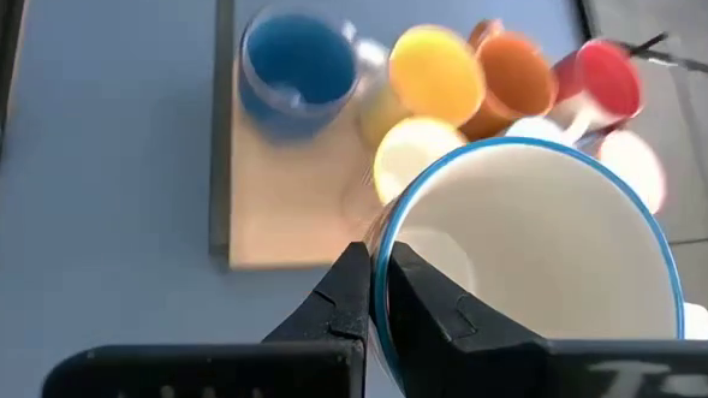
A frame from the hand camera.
what is the distance from camera to the spot at pixel column 177, row 102 minus the distance to the white mug near column 531, row 266
Tell me briefly.
Answer:
By about 10 in.
Is the spot at pixel column 33, row 51 nearer the camera than the spot at pixel column 391, row 313, or is it the reverse? Answer in a sentence.
Answer:
The spot at pixel column 391, row 313 is nearer the lens.
Order the spot at pixel column 573, row 281 and the spot at pixel column 6, row 277 by distance to the camera: which is closest? Answer in a sentence.
Answer:
The spot at pixel column 573, row 281 is the nearer one.
